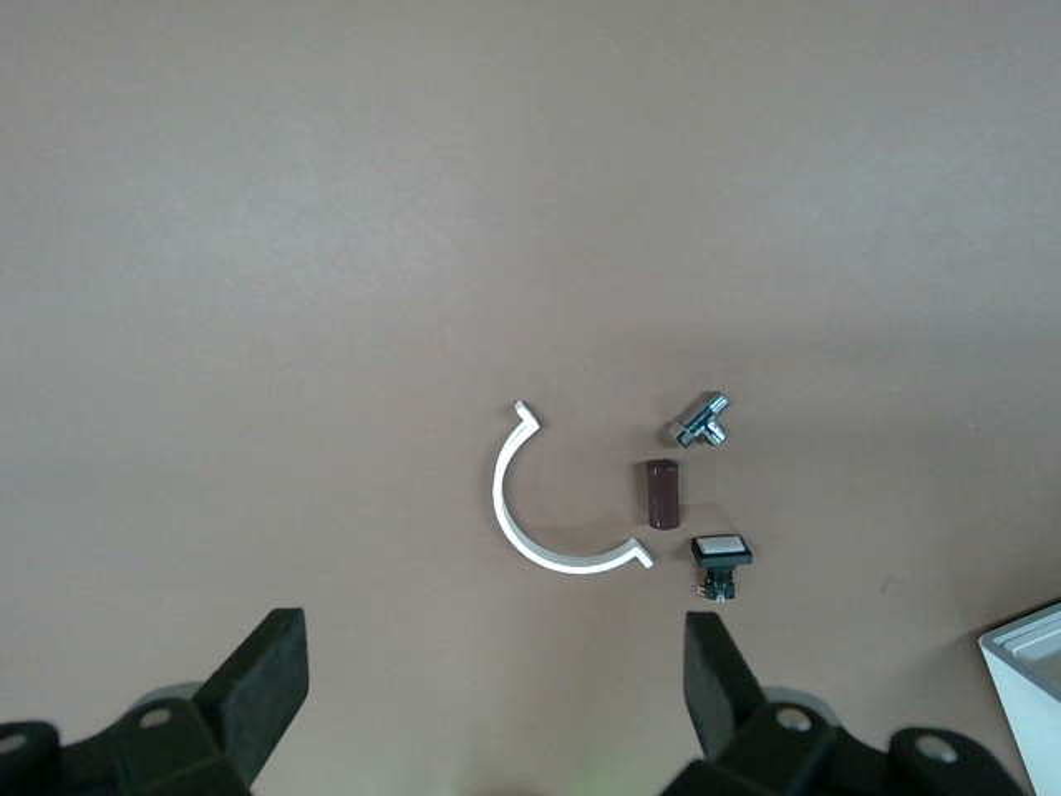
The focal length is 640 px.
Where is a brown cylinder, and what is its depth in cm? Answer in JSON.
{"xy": [665, 506], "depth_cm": 59.6}
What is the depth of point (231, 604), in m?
0.637
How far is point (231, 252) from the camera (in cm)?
57.2
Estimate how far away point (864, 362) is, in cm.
59.7
